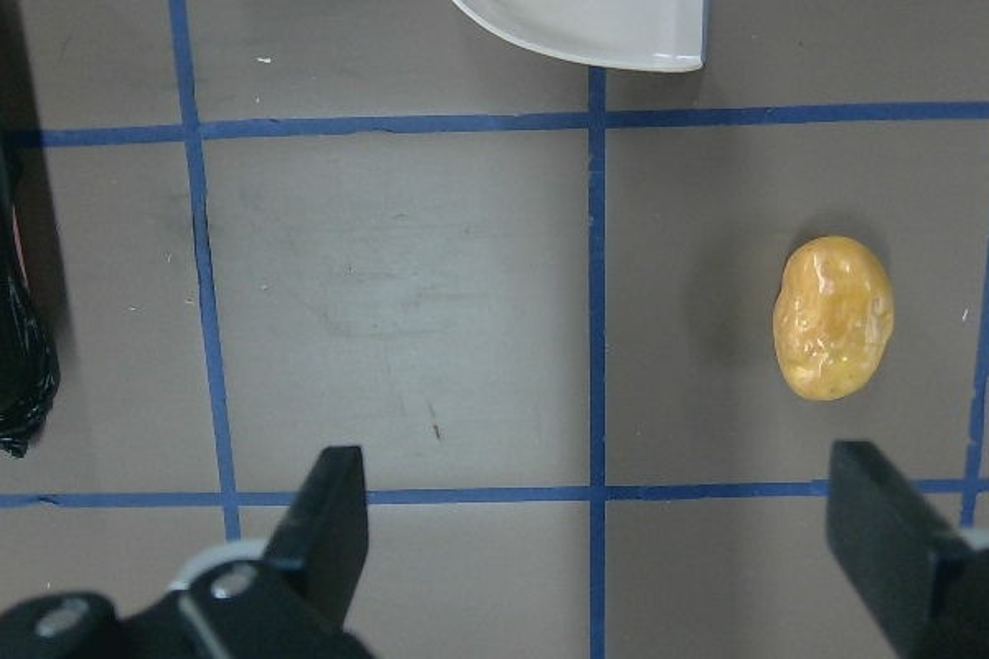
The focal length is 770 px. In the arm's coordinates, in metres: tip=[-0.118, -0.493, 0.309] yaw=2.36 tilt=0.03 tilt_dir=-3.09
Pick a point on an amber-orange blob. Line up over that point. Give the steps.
Amber-orange blob: pixel (836, 317)
Going straight down, the gripper lands at: (563, 230)
Gap right in the image ≈ 0.148 m
Gap up in the image ≈ -0.043 m
Image right, in the arm's axes = (cos(yaw), sin(yaw)) = (cos(2.36), sin(2.36)) = (-0.710, 0.704)
Image up, in the arm's axes = (-sin(yaw), cos(yaw)) = (-0.704, -0.710)
Move = gap right × image right + gap up × image up = 0.148 × (-0.710, 0.704) + (-0.043) × (-0.704, -0.710) = (-0.075, 0.135) m
New position = tip + move = (-0.118, -0.493) + (-0.075, 0.135) = (-0.193, -0.358) m
Distance to move = √((-0.075)² + 0.135²) = 0.154 m
Lined up before moving (within 0.02 m)? 0.154 ≥ 0.02, so no
